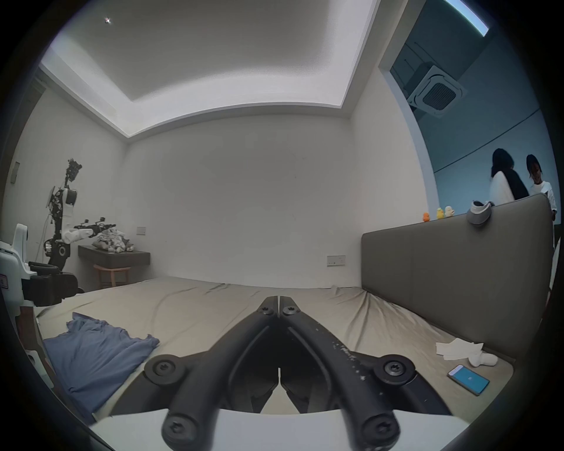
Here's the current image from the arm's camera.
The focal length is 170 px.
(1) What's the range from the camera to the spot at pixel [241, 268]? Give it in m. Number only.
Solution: 1.46
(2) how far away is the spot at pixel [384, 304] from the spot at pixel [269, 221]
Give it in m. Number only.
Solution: 1.14
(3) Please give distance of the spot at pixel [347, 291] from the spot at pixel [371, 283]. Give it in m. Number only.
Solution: 0.22
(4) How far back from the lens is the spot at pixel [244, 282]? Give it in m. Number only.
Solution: 1.45
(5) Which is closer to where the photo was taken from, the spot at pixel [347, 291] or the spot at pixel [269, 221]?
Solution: spot at pixel [347, 291]
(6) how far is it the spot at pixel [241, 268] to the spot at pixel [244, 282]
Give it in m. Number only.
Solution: 0.13
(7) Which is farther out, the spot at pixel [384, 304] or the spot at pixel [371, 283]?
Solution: spot at pixel [371, 283]
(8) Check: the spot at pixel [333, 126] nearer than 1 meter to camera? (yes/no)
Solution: No
